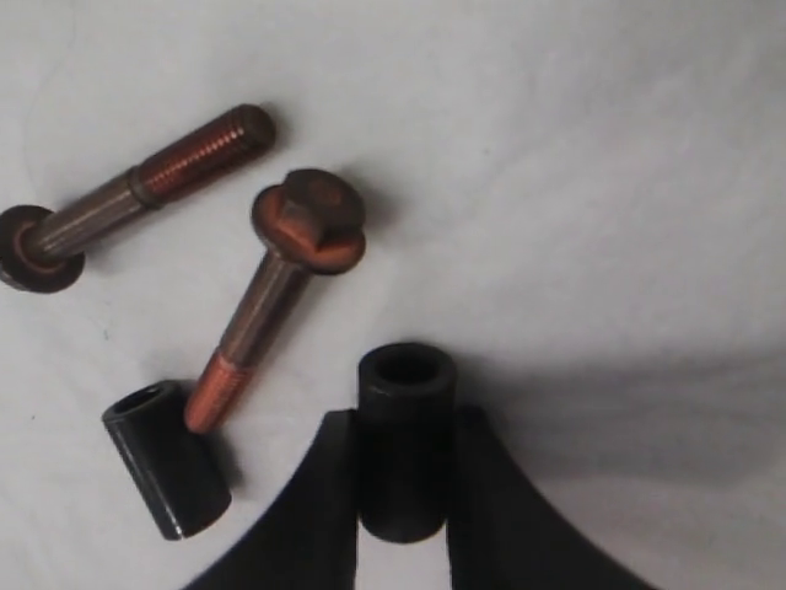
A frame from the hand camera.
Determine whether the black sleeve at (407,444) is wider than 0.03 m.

no

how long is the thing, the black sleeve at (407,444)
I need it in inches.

1.4 in

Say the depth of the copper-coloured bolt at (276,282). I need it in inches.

4.0 in

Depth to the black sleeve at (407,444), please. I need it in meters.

0.101 m

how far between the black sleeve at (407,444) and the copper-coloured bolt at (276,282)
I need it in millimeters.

34 mm

